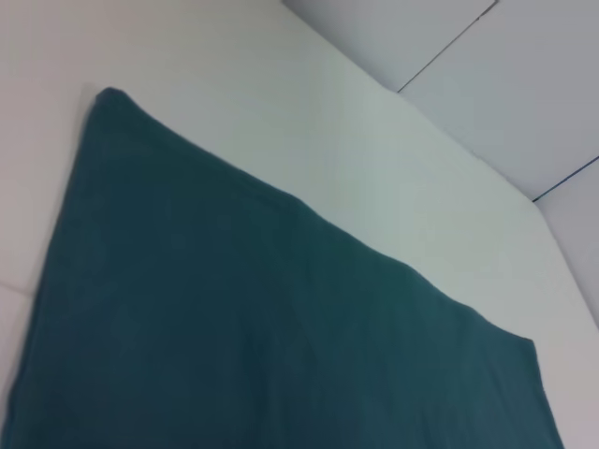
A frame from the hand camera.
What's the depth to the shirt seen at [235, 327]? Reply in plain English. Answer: The shirt seen at [235, 327] sits 357mm from the camera.
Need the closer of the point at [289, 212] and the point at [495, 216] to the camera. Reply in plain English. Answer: The point at [289, 212] and the point at [495, 216] differ in depth, and the closer of them is the point at [289, 212].
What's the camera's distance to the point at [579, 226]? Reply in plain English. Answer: In camera coordinates, the point at [579, 226] has a depth of 970mm.
